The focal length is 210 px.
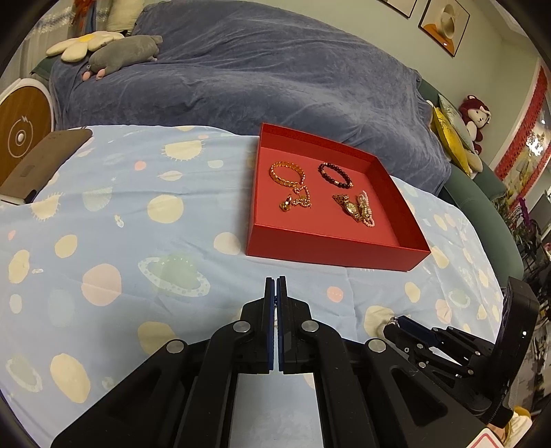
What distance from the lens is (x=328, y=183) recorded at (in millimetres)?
352

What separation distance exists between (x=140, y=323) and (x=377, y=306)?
0.809 ft

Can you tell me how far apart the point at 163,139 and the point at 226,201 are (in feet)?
0.605

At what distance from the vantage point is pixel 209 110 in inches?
26.62

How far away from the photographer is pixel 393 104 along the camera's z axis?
3.326 feet

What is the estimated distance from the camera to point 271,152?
0.362 meters

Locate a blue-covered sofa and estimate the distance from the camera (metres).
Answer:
(240, 79), 0.696 metres

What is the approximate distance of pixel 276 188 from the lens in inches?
11.91

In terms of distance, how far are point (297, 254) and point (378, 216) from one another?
0.196m

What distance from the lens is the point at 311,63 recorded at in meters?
0.884

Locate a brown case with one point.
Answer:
[41,161]

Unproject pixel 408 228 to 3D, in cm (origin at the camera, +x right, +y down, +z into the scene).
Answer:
(20.1, -0.4, 28.3)

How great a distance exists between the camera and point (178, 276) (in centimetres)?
18.1

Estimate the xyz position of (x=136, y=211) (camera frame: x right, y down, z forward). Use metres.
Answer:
(-0.163, -0.024, 0.209)

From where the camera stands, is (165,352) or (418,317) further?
(418,317)

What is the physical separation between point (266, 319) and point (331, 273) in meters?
0.162

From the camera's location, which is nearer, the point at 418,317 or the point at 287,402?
the point at 287,402

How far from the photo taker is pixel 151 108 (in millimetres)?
619

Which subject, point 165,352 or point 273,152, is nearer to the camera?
point 165,352
